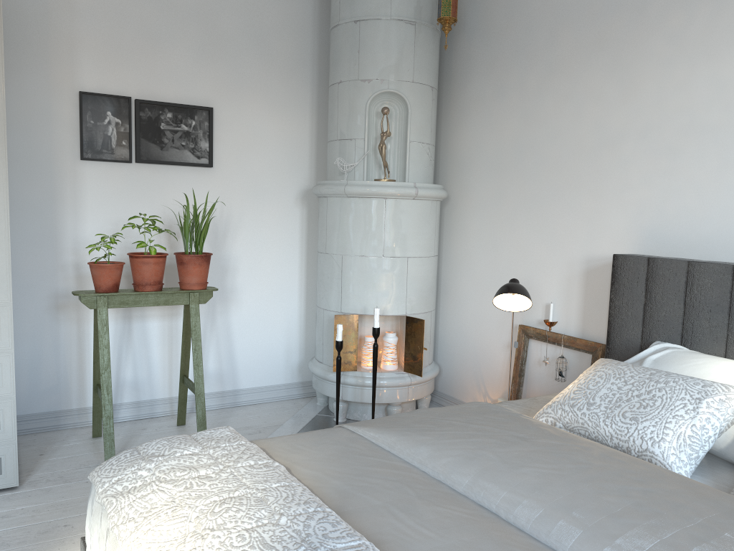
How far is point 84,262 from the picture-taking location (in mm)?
3341

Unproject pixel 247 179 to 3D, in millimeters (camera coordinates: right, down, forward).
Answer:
(-701, -631, 3735)

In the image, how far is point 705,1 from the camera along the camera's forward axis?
2.42 m

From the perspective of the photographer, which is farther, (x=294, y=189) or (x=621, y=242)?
(x=294, y=189)

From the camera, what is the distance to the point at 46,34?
123 inches

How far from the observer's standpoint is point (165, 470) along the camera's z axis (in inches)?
57.0

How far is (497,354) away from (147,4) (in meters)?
2.64

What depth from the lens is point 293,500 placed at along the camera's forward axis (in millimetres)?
1280

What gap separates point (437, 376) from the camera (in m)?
3.97

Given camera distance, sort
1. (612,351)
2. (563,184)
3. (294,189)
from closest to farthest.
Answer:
(612,351)
(563,184)
(294,189)

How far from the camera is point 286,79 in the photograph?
12.4 ft

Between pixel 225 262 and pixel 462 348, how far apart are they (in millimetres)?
1483

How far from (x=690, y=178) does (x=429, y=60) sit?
1.55m

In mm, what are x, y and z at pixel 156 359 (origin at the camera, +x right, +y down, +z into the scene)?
(-1189, 406, 3592)

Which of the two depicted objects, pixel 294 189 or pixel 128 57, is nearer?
pixel 128 57

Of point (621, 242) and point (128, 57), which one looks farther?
point (128, 57)

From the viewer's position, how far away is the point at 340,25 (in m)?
3.42

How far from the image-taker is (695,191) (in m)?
2.48

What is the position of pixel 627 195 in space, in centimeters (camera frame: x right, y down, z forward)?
(113, -40, 275)

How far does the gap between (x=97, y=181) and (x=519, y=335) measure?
2.34m

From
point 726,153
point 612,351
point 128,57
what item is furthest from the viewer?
point 128,57

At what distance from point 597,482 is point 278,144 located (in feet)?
9.58

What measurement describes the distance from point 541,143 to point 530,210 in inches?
13.2
